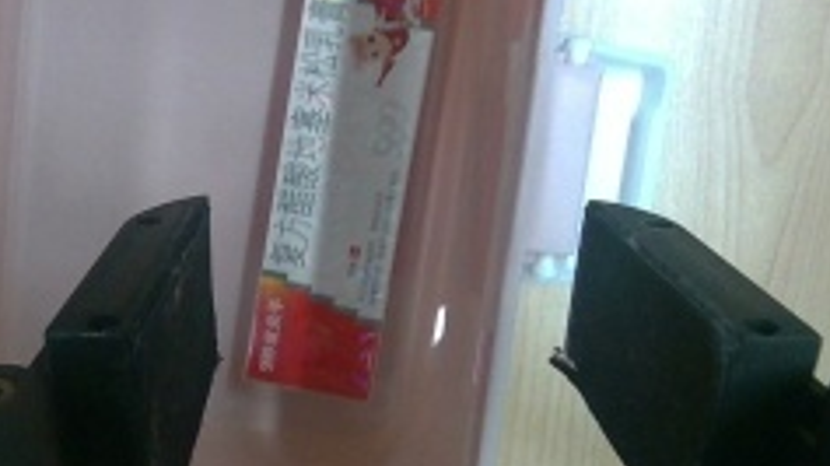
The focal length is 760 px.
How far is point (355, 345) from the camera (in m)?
0.23
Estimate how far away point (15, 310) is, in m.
0.27
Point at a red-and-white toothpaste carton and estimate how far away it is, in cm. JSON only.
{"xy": [344, 159], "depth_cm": 22.8}
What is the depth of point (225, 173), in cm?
25.5
